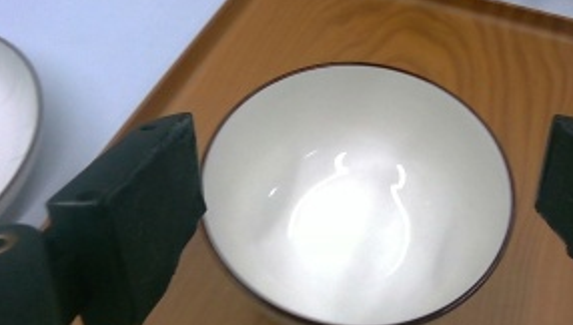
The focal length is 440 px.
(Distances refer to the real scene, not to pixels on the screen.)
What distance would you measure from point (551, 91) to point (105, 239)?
0.273 meters

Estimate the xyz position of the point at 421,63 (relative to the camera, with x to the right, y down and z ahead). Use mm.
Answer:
(89, -65, 277)

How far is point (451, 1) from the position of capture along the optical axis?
30.4cm

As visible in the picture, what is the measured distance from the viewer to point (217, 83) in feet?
0.920

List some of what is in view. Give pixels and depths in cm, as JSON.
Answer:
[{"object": "bowl", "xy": [357, 197], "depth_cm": 20.2}]

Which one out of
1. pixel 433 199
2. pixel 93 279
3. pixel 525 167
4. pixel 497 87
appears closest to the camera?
pixel 93 279

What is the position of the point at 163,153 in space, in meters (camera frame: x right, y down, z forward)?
(-0.024, -0.002, 0.089)

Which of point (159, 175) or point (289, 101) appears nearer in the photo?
point (159, 175)

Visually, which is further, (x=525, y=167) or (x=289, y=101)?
(x=525, y=167)

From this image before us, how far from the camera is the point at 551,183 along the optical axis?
92mm

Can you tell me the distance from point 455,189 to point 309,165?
0.068 metres

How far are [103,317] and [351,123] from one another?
5.74 inches

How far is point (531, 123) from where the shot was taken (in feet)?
0.794

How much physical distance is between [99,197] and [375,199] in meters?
0.146

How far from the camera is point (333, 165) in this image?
0.207 m

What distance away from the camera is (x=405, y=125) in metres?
0.192

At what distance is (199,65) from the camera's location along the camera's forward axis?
0.288 m

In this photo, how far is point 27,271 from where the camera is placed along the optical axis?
65 millimetres
